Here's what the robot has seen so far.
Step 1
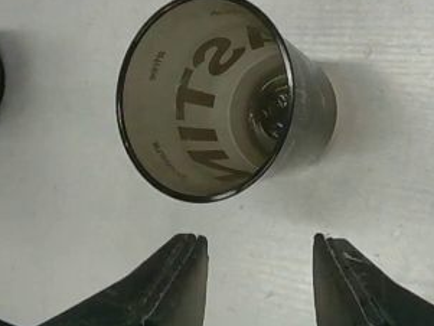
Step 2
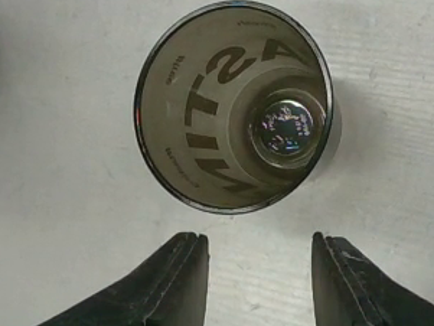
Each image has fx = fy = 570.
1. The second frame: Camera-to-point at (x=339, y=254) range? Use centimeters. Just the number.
12.6
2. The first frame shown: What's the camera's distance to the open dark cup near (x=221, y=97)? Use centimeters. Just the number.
31.6
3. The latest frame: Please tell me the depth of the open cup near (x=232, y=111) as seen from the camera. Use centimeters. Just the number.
31.9
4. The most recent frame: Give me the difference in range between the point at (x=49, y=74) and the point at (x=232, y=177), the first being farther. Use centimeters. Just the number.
9.2
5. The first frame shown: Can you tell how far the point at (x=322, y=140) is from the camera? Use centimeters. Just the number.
28.5
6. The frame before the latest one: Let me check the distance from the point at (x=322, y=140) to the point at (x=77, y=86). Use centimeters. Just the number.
19.5
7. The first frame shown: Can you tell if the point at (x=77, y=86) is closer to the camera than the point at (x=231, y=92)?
no
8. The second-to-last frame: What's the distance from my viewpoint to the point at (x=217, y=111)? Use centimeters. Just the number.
31.4
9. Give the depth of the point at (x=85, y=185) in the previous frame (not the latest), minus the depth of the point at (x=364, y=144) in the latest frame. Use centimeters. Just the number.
9.5
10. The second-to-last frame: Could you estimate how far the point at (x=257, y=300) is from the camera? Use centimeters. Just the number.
32.9
